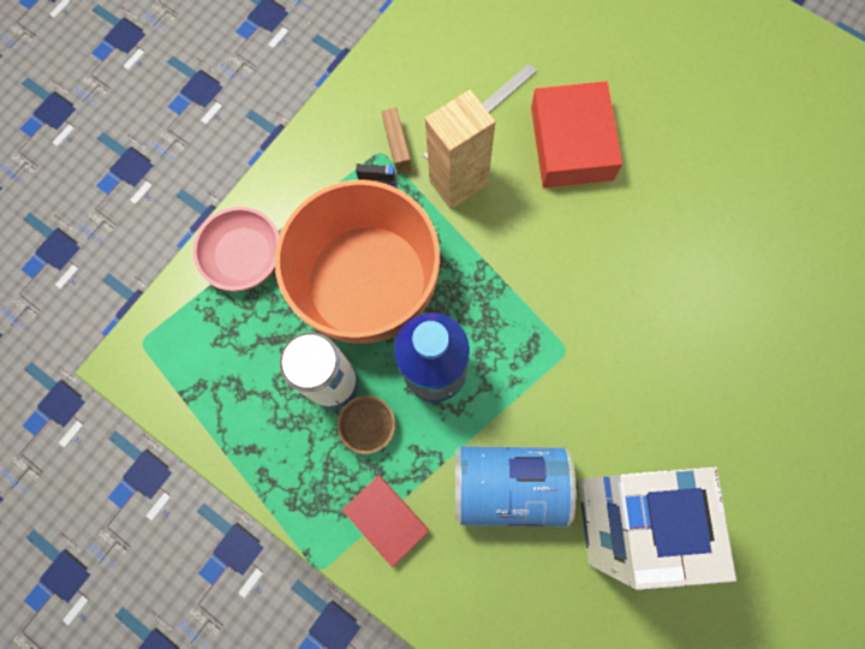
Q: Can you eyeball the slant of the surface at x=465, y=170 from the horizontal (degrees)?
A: 90
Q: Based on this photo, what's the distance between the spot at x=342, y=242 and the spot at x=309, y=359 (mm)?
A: 205
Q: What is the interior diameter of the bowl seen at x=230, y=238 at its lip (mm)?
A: 87
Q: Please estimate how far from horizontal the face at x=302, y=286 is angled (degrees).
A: 75
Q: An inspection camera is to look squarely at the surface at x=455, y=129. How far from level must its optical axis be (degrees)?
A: 90
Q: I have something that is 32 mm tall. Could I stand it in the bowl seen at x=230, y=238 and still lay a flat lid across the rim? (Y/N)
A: N
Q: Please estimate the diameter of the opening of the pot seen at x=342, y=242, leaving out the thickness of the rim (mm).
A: 152
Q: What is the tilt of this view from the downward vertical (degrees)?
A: 14
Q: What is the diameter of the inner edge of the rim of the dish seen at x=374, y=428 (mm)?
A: 53
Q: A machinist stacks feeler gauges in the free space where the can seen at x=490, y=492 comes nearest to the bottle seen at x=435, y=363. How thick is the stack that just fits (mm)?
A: 52
